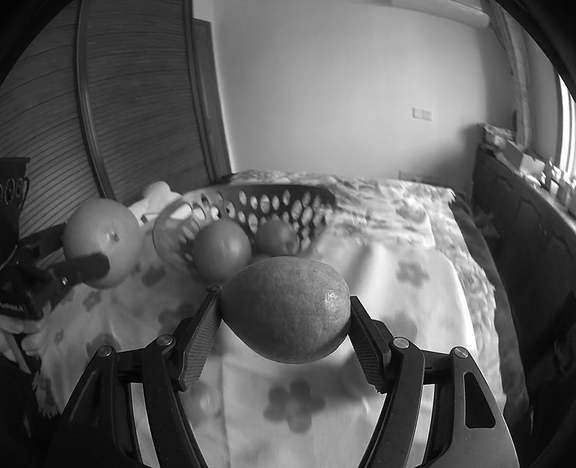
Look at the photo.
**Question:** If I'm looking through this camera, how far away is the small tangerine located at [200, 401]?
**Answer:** About 13.9 cm

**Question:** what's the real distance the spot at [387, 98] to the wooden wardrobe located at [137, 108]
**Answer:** About 178.1 cm

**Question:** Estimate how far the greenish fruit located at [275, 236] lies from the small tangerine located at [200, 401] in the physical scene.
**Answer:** About 22.3 cm

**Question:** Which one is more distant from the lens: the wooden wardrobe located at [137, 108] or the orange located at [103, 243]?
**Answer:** The wooden wardrobe

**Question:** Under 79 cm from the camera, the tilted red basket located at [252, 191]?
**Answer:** Yes

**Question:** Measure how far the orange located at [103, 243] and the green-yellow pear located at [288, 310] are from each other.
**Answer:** About 13.9 cm

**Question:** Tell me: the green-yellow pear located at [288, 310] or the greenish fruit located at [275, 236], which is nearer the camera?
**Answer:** The green-yellow pear

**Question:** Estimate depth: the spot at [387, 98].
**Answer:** About 142.3 cm

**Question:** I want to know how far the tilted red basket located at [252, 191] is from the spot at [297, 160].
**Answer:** About 184.2 cm

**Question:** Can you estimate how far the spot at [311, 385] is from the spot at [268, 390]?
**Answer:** About 4.2 cm

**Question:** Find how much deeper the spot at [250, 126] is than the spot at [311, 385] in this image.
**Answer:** About 184.9 cm

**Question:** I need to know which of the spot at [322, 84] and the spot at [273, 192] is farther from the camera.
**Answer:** The spot at [322, 84]

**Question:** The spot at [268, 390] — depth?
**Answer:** About 17.7 cm

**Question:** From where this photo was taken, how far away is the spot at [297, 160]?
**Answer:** About 207.9 cm

